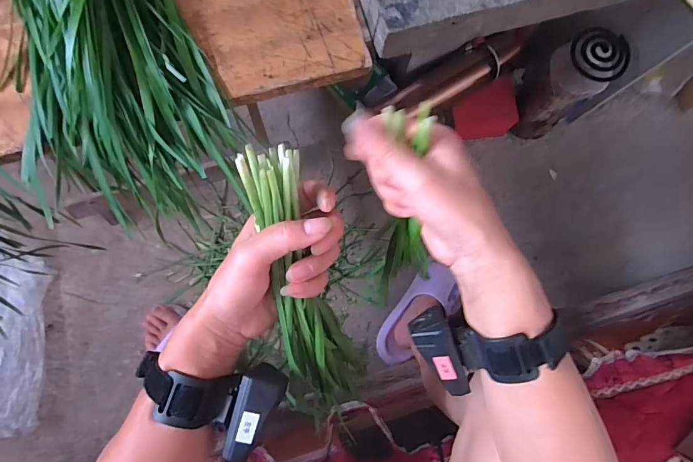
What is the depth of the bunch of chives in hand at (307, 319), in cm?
31.3
